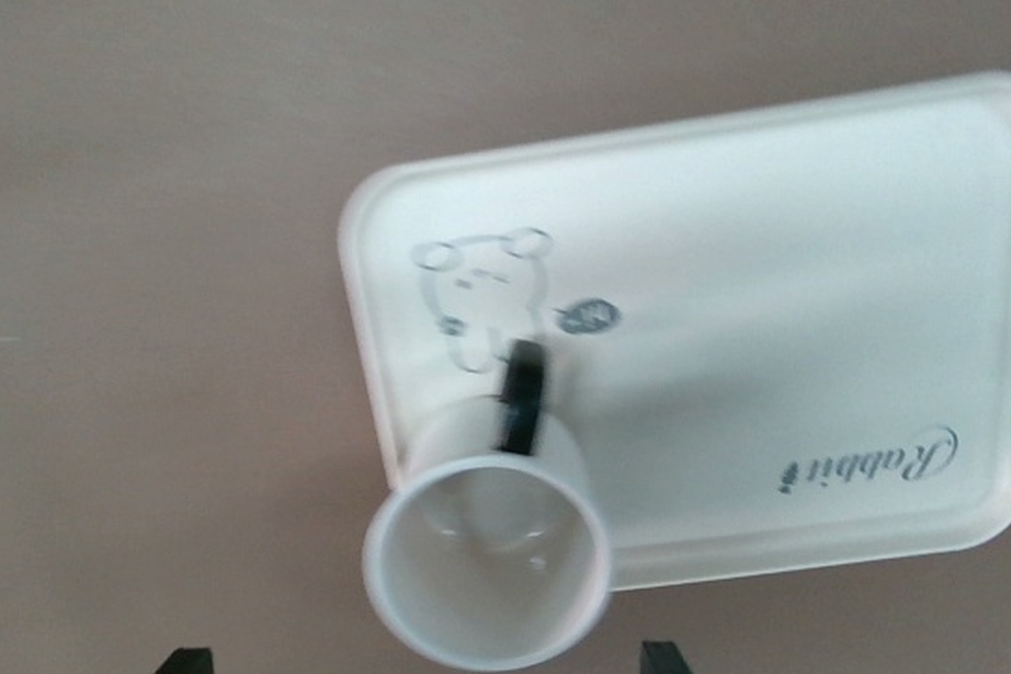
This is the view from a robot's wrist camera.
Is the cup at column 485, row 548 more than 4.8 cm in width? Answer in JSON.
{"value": true}
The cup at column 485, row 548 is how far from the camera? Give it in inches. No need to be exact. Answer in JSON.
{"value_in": 15}
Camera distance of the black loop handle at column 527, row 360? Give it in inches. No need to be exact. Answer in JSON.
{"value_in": 13}
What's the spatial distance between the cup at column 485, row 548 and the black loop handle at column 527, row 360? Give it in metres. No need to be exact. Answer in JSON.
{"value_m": 0.11}
